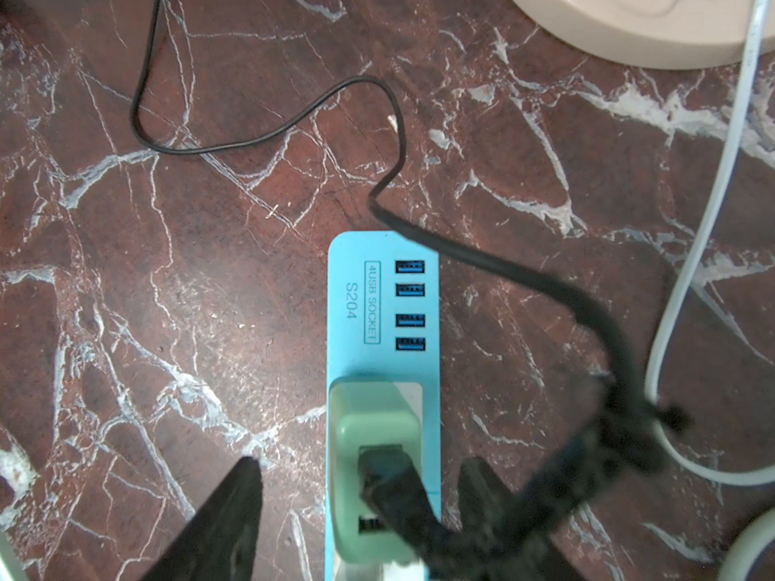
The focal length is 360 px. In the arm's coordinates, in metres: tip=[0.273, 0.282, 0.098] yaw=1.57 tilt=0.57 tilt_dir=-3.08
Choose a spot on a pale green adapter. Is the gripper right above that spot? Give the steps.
Pale green adapter: pixel (377, 416)
Where the gripper would land: (362, 455)
Offset right in the picture ≈ 0.005 m
Offset up in the picture ≈ 0.011 m
Picture right, in the arm's axes = (cos(yaw), sin(yaw)) = (cos(1.57), sin(1.57)) = (0.001, 1.000)
Picture up, in the arm's axes = (-sin(yaw), cos(yaw)) = (-1.000, 0.001)
Move = offset right × picture right + offset up × picture up = 0.005 × (0.001, 1.000) + 0.011 × (-1.000, 0.001) = (-0.011, 0.005) m
Target = tip + move = (0.273, 0.282) + (-0.011, 0.005) = (0.262, 0.287) m
Length of the move = √((-0.011)² + 0.005²) = 0.012 m
Lined up (within 0.02 m)? 0.012 < 0.02, so yes
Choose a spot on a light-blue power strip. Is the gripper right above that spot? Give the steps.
Light-blue power strip: pixel (382, 301)
Where the gripper would land: (362, 455)
Offset right in the picture ≈ 0.007 m
Offset up in the picture ≈ 0.045 m
Picture right, in the arm's axes = (cos(yaw), sin(yaw)) = (cos(1.57), sin(1.57)) = (0.001, 1.000)
Picture up, in the arm's axes = (-sin(yaw), cos(yaw)) = (-1.000, 0.001)
Move = offset right × picture right + offset up × picture up = 0.007 × (0.001, 1.000) + 0.045 × (-1.000, 0.001) = (-0.045, 0.007) m
Target = tip + move = (0.273, 0.282) + (-0.045, 0.007) = (0.228, 0.289) m
Length of the move = √((-0.045)² + 0.007²) = 0.046 m
Lined up (within 0.02 m)? 0.046 ≥ 0.02, so no
